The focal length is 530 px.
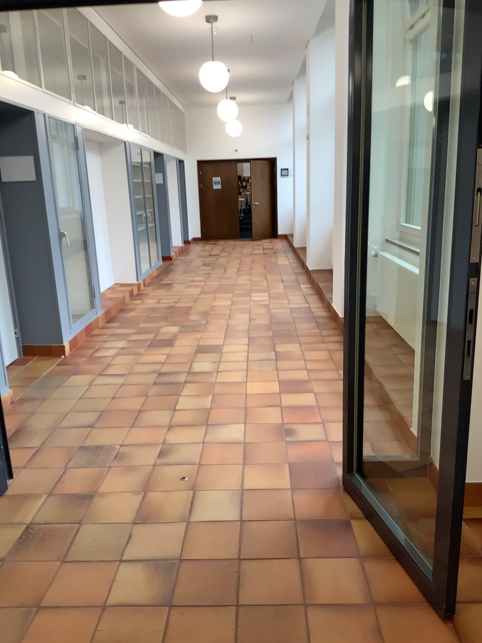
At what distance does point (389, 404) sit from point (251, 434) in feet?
3.08

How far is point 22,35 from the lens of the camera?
415 cm

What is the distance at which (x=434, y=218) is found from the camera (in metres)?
2.51

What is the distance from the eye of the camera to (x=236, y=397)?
12.8ft

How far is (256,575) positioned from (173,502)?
0.66 meters

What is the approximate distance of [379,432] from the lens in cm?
319

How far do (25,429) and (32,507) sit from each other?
0.91 meters

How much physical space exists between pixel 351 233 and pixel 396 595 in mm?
1508

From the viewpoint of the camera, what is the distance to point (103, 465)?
9.81 ft

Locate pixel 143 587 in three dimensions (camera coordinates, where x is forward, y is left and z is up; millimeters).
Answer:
(2062, 374, -1054)

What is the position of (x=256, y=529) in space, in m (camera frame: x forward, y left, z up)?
(2.39, -0.07, -0.96)

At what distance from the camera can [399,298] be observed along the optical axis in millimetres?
4516

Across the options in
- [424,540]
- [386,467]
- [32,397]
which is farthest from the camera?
[32,397]

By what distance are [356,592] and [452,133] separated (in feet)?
6.23

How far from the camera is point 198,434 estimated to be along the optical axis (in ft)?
10.9

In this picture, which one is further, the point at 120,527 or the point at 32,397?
the point at 32,397

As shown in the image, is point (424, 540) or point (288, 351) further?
point (288, 351)

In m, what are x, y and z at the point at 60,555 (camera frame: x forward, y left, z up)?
(2.27, 0.76, -1.02)

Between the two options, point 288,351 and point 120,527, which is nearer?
point 120,527

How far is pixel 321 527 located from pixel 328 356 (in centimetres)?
243

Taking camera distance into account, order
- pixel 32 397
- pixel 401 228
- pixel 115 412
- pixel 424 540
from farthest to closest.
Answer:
1. pixel 401 228
2. pixel 32 397
3. pixel 115 412
4. pixel 424 540

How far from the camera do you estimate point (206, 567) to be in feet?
7.08

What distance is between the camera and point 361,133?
8.04 ft
